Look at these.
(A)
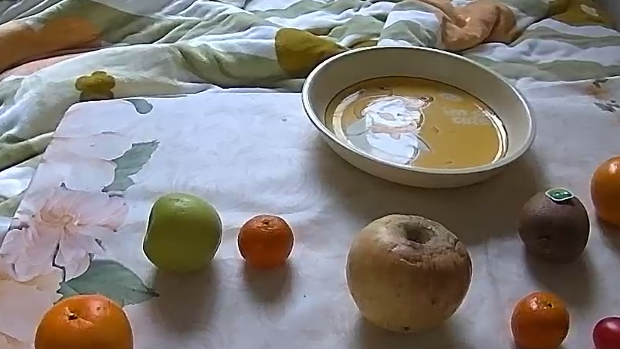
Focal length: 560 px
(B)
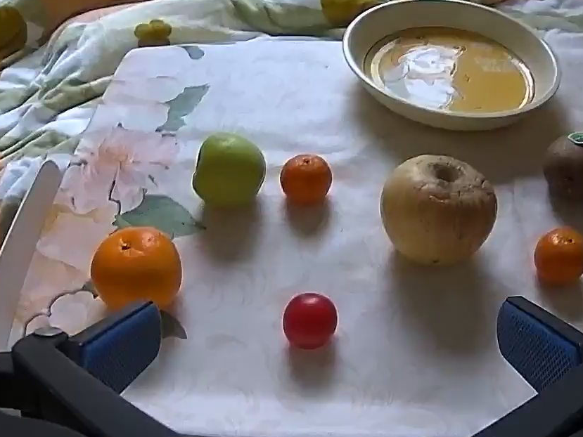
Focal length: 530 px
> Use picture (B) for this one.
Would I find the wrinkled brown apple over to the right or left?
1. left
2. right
2
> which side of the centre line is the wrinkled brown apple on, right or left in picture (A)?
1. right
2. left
1
